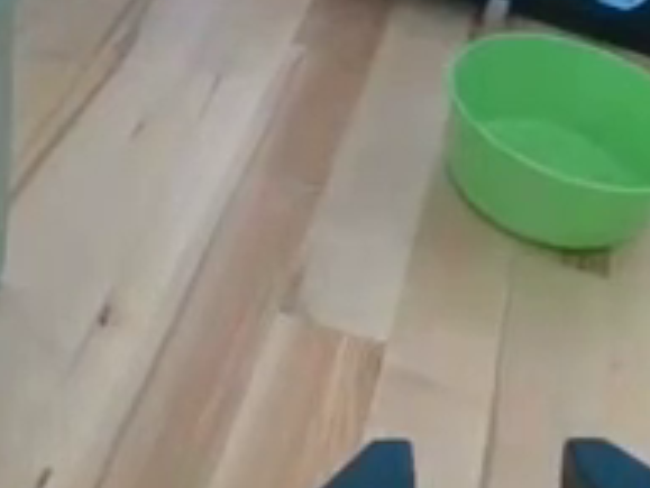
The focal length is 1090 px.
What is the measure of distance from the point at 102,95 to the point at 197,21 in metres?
0.09

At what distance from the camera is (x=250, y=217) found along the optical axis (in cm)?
46.2

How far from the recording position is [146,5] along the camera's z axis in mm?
574

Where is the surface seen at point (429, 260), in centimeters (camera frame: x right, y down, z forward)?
(4.5, 0.8, 46.3)

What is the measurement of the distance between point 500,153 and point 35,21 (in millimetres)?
235

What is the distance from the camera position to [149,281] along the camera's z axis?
1.388 feet

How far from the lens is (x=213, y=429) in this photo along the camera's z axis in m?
0.38

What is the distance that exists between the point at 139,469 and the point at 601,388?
18.3cm

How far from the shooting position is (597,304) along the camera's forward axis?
462 mm

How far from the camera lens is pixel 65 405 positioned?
14.60 inches

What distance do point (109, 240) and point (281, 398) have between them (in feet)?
0.33

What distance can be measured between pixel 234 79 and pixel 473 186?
132 mm

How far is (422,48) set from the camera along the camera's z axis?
1.948ft

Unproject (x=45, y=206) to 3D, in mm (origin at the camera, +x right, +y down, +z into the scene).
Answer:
(-111, -14, 444)

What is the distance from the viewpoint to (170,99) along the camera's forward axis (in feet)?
1.69

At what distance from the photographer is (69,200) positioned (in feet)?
1.48

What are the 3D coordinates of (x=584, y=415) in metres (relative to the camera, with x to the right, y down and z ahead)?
(0.100, 0.066, 0.412)
